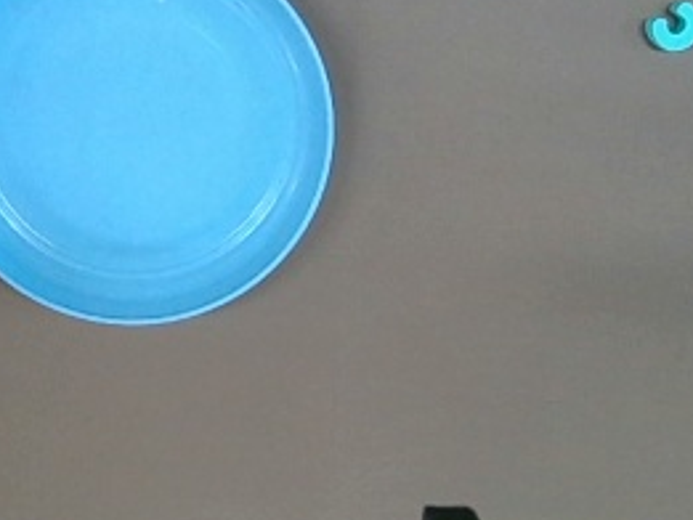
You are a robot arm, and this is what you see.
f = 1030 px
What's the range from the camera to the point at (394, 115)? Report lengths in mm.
~529 mm
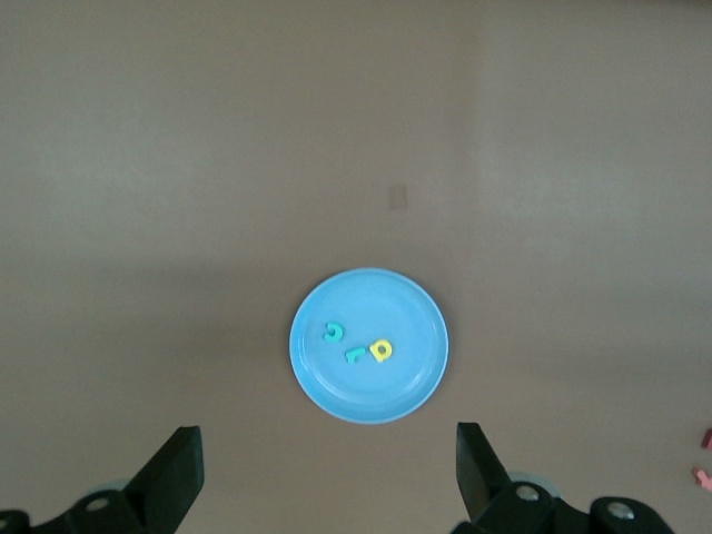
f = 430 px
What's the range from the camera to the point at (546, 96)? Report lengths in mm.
~517 mm
